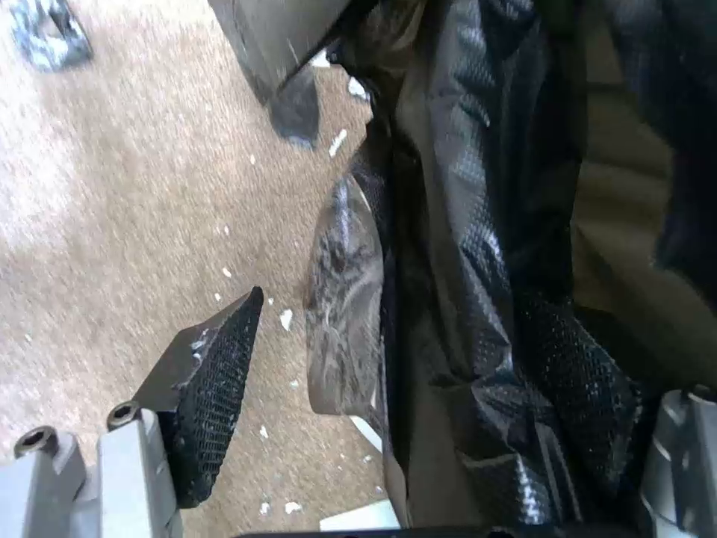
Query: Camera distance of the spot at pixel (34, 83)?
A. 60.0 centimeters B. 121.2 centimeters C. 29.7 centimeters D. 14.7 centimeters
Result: C. 29.7 centimeters
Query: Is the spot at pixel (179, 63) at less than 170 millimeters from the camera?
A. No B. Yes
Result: A. No
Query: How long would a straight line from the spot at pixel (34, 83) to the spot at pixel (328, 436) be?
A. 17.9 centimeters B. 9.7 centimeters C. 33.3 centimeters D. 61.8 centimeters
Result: C. 33.3 centimeters
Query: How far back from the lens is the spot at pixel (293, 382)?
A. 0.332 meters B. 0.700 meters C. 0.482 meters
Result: A. 0.332 meters
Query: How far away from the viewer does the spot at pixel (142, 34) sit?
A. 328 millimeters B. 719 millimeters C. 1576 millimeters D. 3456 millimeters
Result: A. 328 millimeters
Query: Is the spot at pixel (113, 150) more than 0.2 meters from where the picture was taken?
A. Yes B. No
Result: A. Yes
